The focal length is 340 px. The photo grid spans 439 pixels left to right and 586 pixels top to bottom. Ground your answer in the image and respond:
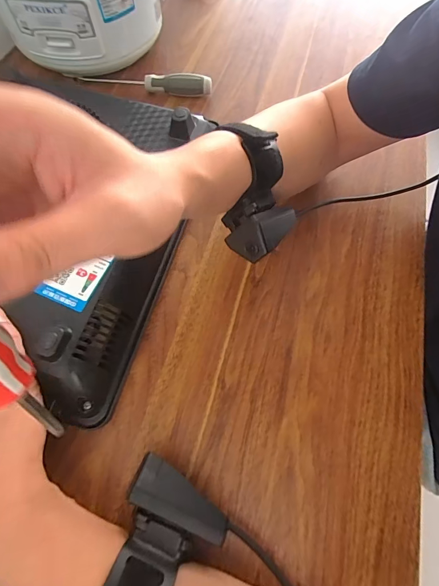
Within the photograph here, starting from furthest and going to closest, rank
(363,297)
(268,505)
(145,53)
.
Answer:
(145,53), (363,297), (268,505)

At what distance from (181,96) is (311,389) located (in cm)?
38.5

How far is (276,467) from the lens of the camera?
297mm

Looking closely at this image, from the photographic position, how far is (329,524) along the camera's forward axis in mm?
287

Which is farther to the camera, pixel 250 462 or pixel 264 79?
pixel 264 79

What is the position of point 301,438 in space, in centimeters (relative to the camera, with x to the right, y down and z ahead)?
(6.7, 11.3, 30.2)

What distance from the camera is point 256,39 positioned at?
18.43 inches

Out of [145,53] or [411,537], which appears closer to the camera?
[411,537]

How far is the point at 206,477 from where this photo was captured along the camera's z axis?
29.4cm

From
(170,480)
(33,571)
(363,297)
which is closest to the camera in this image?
(33,571)

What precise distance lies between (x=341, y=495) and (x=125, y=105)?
430 mm

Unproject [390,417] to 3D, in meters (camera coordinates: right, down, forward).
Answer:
(0.144, 0.099, 0.308)

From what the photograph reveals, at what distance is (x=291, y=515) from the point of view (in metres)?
0.290

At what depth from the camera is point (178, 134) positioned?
1.150 ft

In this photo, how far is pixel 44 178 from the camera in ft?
0.400

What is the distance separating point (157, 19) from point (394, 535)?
23.92 inches

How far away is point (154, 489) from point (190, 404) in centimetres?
6.9

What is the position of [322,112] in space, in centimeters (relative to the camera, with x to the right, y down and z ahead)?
(9.3, -16.4, 27.9)

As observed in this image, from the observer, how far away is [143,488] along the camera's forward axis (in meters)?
0.251

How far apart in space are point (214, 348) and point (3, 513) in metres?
0.173

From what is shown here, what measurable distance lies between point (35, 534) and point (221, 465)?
0.131 m

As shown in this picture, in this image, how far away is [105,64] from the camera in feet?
1.325
